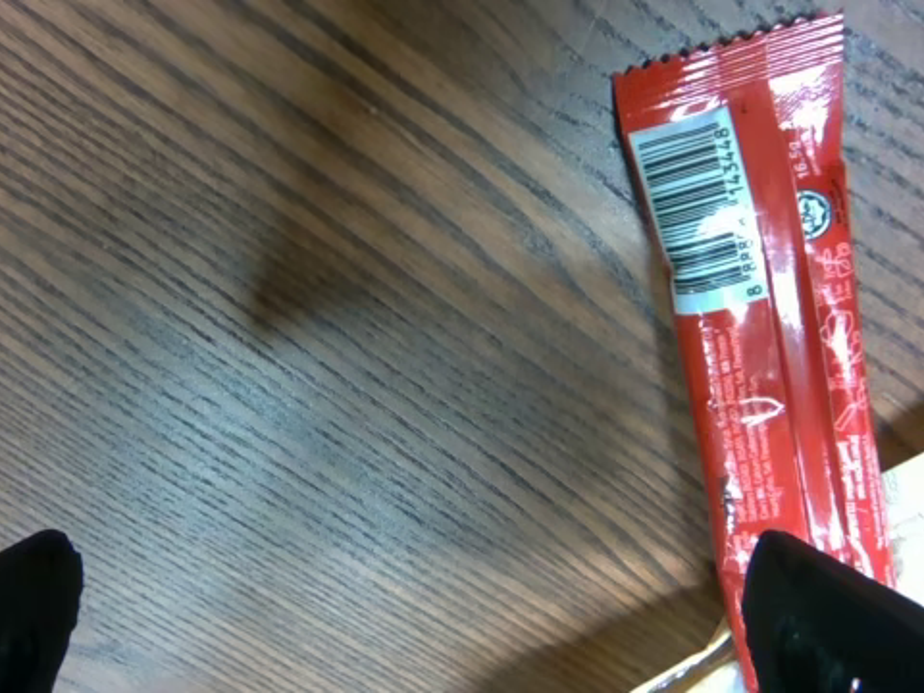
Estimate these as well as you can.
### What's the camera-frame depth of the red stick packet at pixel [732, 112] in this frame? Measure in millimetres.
The depth is 100 millimetres.

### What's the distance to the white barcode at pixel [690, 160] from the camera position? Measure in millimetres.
Approximately 103 millimetres.

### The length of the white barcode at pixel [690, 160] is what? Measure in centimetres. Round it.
3 centimetres or so.

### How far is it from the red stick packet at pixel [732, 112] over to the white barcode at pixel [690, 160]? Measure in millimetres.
Around 9 millimetres.

